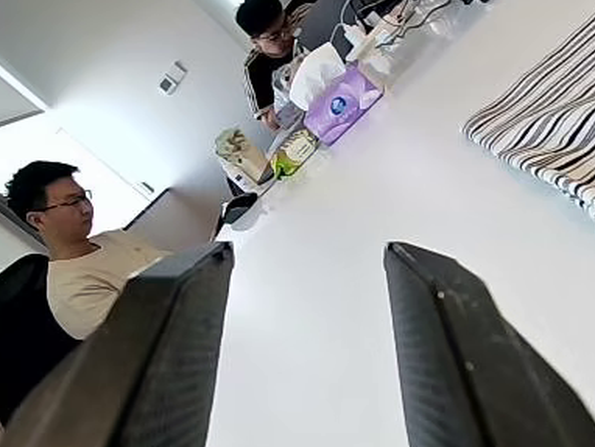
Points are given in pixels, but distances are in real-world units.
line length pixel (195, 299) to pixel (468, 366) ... 4.3cm
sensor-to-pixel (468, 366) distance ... 5.9cm
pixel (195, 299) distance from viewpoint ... 7.7cm
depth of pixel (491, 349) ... 6.1cm
